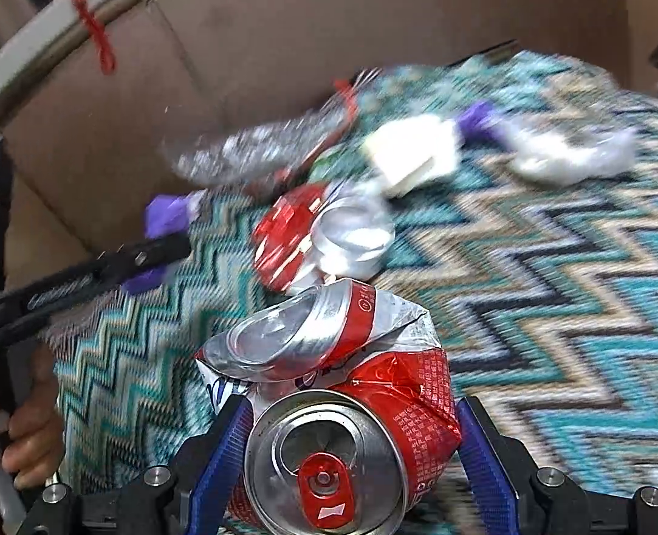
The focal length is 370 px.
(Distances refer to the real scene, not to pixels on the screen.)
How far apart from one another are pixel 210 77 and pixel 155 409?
1.341 ft

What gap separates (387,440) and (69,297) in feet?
0.49

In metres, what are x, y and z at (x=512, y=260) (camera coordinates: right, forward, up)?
(0.105, 0.197, 0.006)

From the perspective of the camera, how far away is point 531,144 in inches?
8.56

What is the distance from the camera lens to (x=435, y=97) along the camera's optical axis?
37.5 cm

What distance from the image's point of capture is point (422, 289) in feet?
0.69

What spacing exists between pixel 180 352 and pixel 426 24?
59.3 centimetres

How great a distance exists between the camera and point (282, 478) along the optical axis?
98 mm

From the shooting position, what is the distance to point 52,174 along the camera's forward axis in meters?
0.40

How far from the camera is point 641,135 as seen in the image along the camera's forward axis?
0.21 meters

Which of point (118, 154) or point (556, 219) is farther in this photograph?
point (118, 154)

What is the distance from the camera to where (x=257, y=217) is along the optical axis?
349 mm

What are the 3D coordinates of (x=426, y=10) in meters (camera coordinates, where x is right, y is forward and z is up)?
(0.149, 0.497, 0.429)

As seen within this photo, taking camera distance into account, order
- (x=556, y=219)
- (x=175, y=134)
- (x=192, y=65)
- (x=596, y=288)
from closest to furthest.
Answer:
(x=596, y=288) → (x=556, y=219) → (x=192, y=65) → (x=175, y=134)

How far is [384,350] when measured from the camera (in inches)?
4.88

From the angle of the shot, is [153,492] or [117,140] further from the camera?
[117,140]

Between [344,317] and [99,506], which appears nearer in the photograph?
[99,506]

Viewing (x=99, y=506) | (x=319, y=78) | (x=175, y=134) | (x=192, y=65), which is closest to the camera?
(x=99, y=506)

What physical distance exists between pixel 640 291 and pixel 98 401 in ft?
1.33

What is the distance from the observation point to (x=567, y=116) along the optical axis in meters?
0.26

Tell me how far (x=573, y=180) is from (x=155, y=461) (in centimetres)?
33.5

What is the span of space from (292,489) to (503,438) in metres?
0.06

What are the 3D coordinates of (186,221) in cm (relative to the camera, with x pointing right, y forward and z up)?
(-9.1, 22.7, 3.1)
